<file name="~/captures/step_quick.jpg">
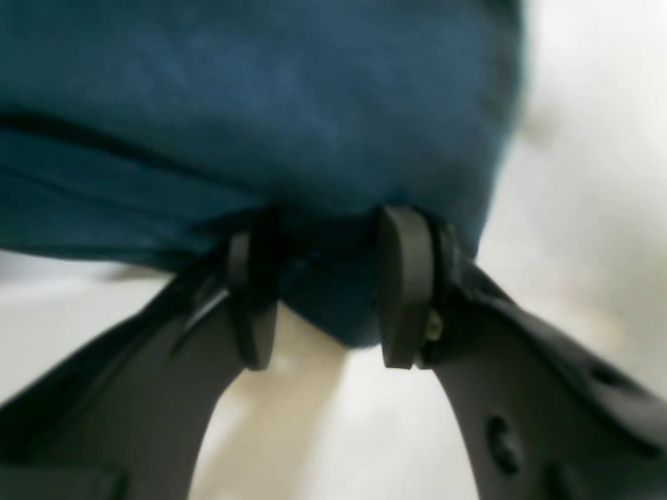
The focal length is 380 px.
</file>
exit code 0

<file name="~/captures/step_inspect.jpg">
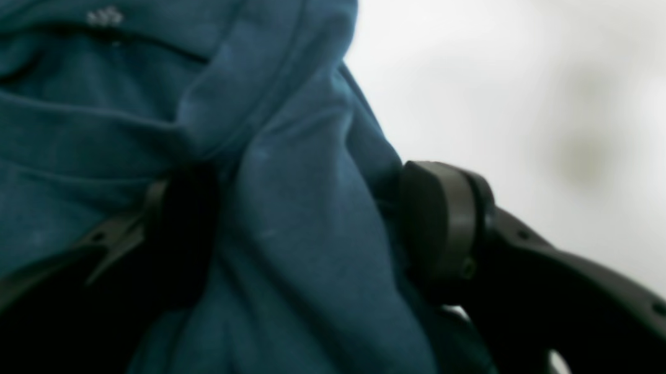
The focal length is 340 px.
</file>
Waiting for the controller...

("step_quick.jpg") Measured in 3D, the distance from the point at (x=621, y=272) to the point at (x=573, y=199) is 1.5 in.
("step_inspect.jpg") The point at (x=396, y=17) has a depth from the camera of 5.4 in.
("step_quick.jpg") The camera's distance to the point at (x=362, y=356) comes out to 5.0 in.
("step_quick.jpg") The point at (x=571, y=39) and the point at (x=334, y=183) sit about 4.9 in from each other.
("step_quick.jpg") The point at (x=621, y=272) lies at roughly 6.1 in from the camera.
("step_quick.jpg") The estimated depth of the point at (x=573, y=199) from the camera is 5.9 in.
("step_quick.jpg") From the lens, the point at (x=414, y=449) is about 5.2 in away.
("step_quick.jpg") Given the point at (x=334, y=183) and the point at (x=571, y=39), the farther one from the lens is the point at (x=571, y=39).
